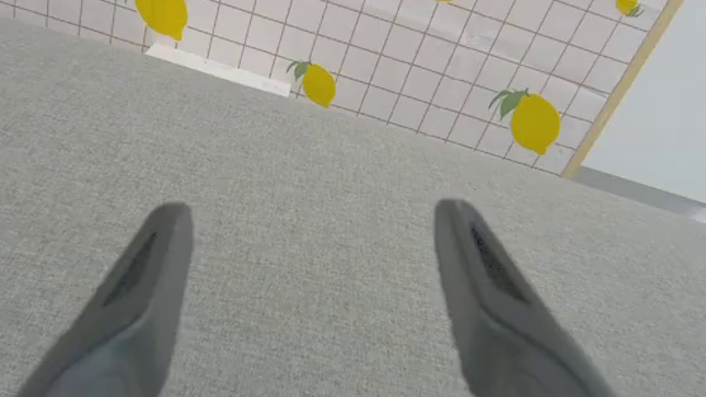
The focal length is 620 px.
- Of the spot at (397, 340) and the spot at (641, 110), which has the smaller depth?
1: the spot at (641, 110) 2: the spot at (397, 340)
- 2
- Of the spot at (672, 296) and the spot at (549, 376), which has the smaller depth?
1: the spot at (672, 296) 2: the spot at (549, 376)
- 2
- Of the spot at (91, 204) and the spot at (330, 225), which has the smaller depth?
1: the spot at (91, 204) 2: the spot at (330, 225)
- 1
